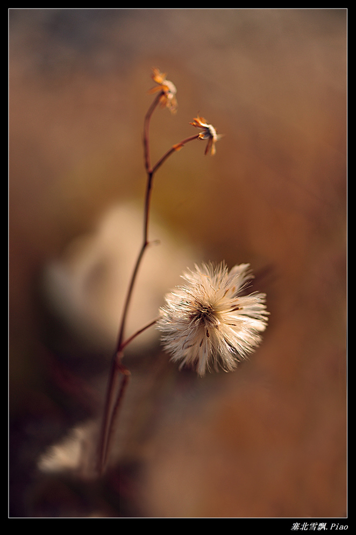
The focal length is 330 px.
How far is the spot at (340, 138) located from the flower stalk near (116, 363) (millimeters)? Number only. -> 81
More than 40mm between the camera and the flower stalk? -> Yes
Tell me the distance between the spot at (227, 119) and the spot at (29, 457). Use millimeters. Number only. -> 98
i need the depth for the spot at (227, 119)
Use millimeters. Number only. -> 89
Less than 40mm between the lens and the spot at (29, 457)? -> No
What is the distance between the camera and the spot at (340, 138) (millimeters)? Number only. -> 88
Depth to the spot at (84, 258), please. Use millimeters. Number only. -> 85
